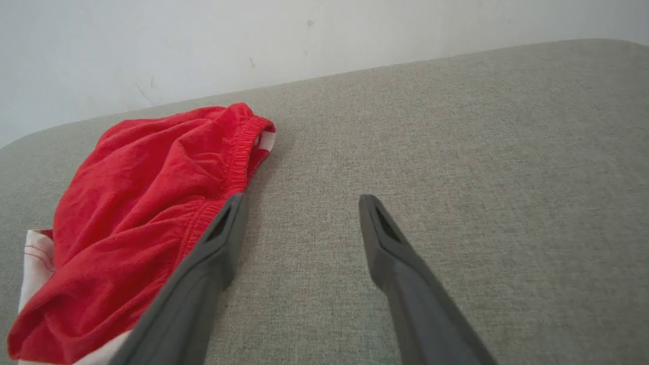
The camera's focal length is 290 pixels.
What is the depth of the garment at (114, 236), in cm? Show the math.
Real size: about 22.1 cm
Endpoints: (17, 359), (217, 107)
Size in pixels = sqrt((217 - 17)^2 + (359 - 107)^2) = 322 px
Depth = focal length * real size / size in pixels = 290 * 22.1 / 322 = 19.9 cm
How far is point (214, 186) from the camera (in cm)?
21.0
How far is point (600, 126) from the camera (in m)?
0.22
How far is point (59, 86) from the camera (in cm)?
64.5
